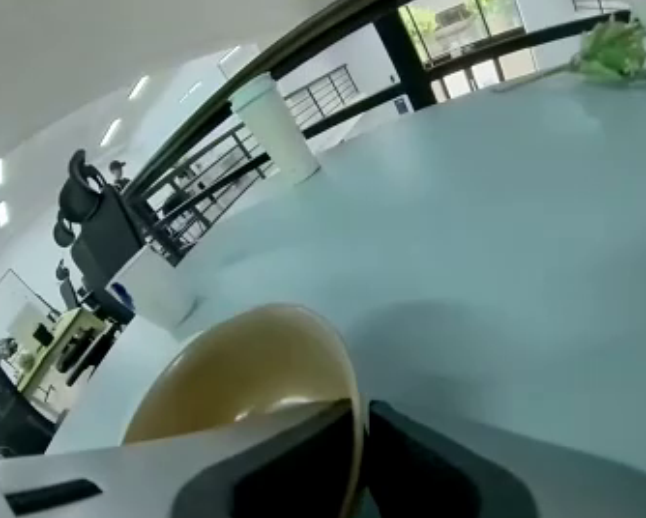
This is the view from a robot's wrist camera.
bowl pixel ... (234,372)
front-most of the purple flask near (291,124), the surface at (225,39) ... purple flask not found
